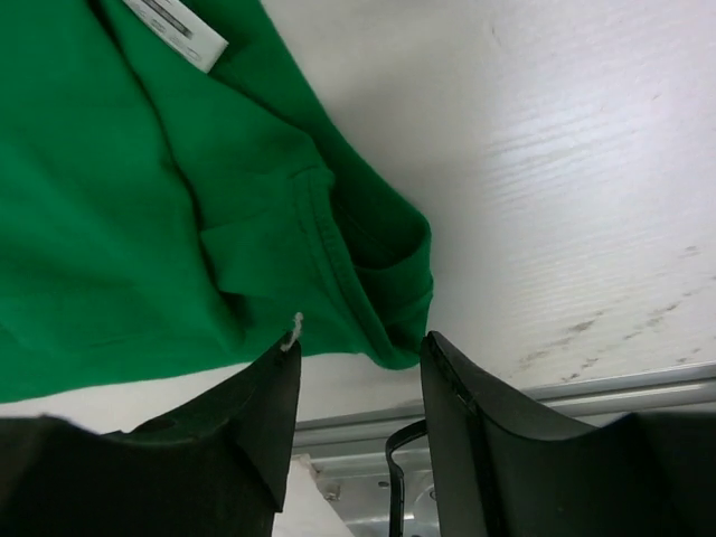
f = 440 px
The green t-shirt at 187,207 is how far from the camera (mm)? 146 millimetres
can u tell if the green t-shirt at 187,207 is left or right of gripper left
